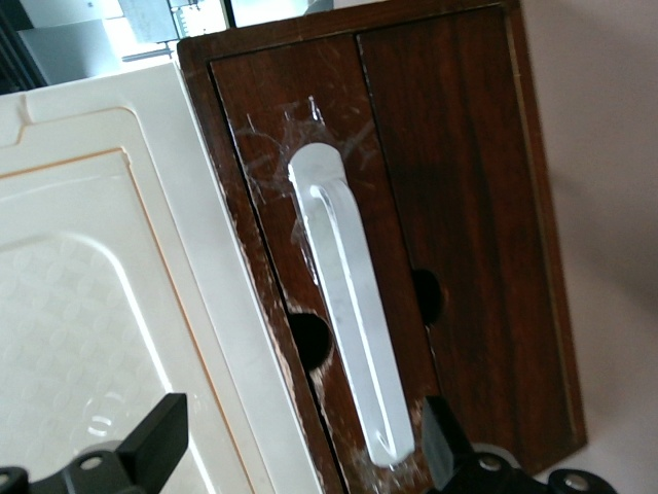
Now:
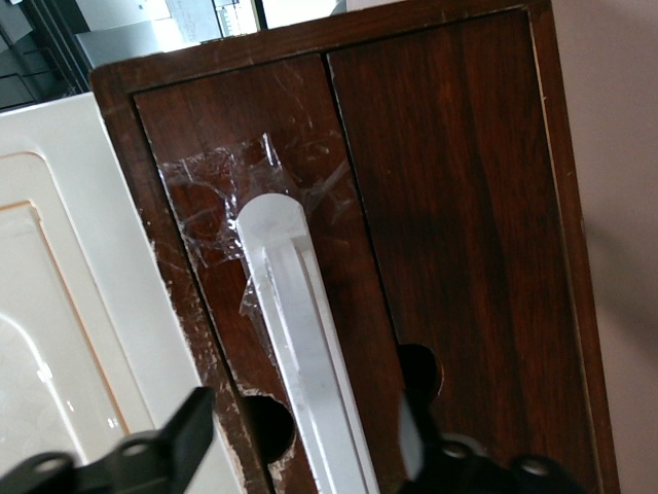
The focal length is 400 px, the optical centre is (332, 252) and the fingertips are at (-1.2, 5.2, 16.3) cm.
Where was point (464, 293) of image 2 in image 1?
[461, 229]
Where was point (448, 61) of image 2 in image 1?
[447, 44]
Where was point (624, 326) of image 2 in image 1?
[581, 253]
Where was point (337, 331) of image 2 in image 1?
[370, 253]
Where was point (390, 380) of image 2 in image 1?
[406, 299]
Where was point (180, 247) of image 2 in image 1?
[244, 186]
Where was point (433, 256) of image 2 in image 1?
[438, 198]
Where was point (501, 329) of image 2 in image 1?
[490, 258]
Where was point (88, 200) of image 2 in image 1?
[169, 148]
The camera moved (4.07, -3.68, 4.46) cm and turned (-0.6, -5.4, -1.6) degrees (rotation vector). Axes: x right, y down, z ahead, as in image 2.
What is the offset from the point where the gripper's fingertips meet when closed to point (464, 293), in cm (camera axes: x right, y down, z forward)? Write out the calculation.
In image 1: (461, 229)
Lens distortion: small
With the camera's turn undone = (461, 229) rotated by (0.6, 5.4, 1.6) degrees = (505, 228)
Disparity in y = 228 - 293 = -65 px
Pixels from centre = 228 - 252 = -24 px
Depth = (focal length * move down - pixels from centre * move ahead) / disparity = (400 * (-3.68) - (-24) * 4.46) / (-65) = (-1472 - (-107.04)) / (-65) = -1364.96 / (-65) = 21.0 cm
Right of the camera = (x - centre x) * depth / focal length = (464 - 332) * 21.0 / 400 = 6.9 cm
Down from the camera = (y - centre y) * depth / focal length = (293 - 252) * 21.0 / 400 = 2.2 cm
Offset = (right, down, depth) - fingertips = (6.9, 2.2, 21.0) - (-1.2, 5.2, 16.3) = (8.1, -3.0, 4.7) cm
Would closing now pinch that exact spot? no
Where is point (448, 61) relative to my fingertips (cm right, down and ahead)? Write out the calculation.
In image 1: (447, 44)
Lens distortion: small
With the camera's turn undone = (447, 44) rotated by (0.6, 5.4, 1.6) degrees = (496, 36)
Disparity in x = 496 - 448 = 48 px
Pixels from centre = 496 - 332 = 164 px
Depth = (focal length * move right - pixels from centre * move ahead) / disparity = (400 * 4.07 - 164 * 4.46) / 48 = (1628 - 731.44) / 48 = 896.56 / 48 = 18.7 cm
Right of the camera = (x - centre x) * depth / focal length = (448 - 332) * 18.7 / 400 = 5.4 cm
Down from the camera = (y - centre y) * depth / focal length = (61 - 252) * 18.7 / 400 = -8.9 cm
Offset = (right, down, depth) - fingertips = (5.4, -8.9, 18.7) - (-1.2, 5.2, 16.3) = (6.6, -14.1, 2.4) cm
Would closing now pinch that exact spot? no
